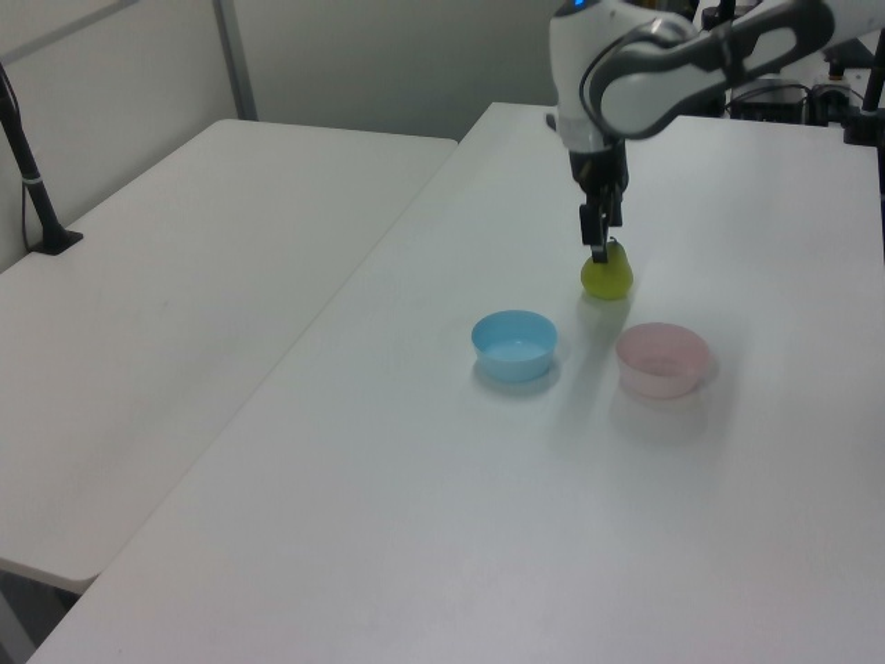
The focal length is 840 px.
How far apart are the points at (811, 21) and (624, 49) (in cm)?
19.9
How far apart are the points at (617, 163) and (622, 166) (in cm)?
1.4
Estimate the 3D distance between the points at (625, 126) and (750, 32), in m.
0.159
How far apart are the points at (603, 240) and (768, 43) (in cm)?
34.8
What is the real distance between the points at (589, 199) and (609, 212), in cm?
3.4
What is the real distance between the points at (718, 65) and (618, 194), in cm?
31.8
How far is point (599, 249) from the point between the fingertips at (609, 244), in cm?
6.1
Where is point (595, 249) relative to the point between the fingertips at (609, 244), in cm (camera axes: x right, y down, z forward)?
-3.0, 1.3, -5.4
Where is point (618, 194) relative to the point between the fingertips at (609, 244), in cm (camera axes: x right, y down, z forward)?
0.7, -6.6, -3.6
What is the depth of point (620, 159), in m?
1.112
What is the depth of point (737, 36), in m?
0.864
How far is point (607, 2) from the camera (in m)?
0.996
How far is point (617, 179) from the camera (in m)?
1.122
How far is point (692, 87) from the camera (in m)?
0.905
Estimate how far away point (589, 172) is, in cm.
111.6
